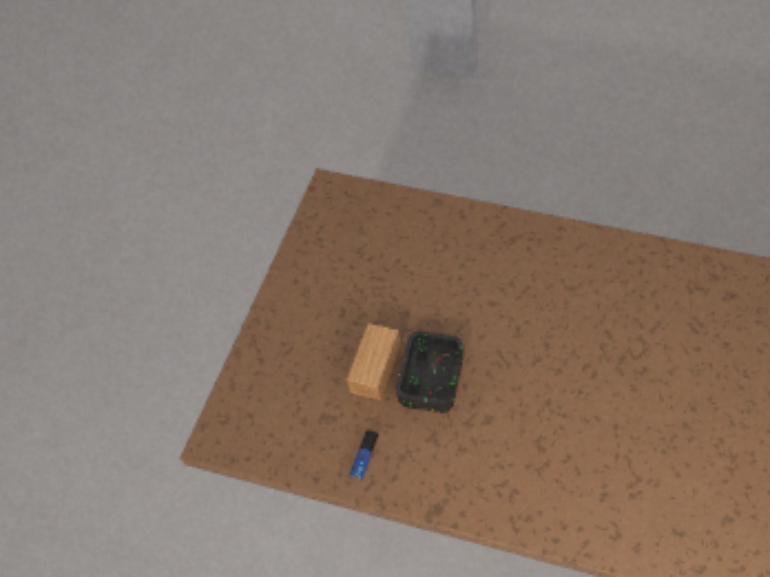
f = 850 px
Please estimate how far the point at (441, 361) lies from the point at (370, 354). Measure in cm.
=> 10.2
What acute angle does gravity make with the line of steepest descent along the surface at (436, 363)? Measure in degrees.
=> 90
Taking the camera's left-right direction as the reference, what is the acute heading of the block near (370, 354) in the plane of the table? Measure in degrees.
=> 72
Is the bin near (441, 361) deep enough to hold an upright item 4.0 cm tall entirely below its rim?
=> no
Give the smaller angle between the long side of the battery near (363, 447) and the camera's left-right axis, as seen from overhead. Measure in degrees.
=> 71
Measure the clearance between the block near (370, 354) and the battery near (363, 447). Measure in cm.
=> 5.0
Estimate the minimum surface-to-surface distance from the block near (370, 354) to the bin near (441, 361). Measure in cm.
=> 1.4
